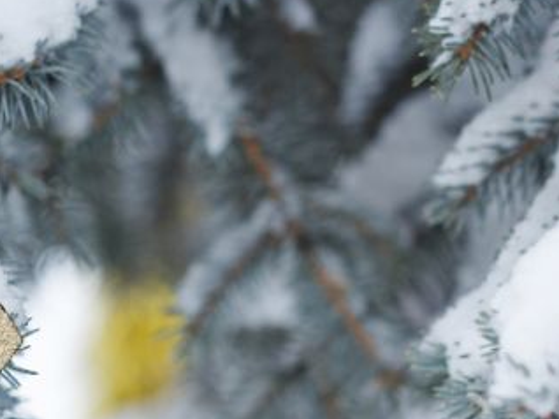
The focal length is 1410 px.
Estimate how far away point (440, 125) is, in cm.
47.5
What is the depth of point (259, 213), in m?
0.46
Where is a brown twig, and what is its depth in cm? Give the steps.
Pixel: (317, 263)
Endpoints: (238, 131), (394, 388)
Span in the image = sqrt((394 - 238)**2 + (388 - 131)**2) = 301 px
True span ~ 9.6 cm
Distance from the camera = focal length * true span / span in the image = 1410 * 9.6 / 301 = 45.0 cm
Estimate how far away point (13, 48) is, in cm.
33.3
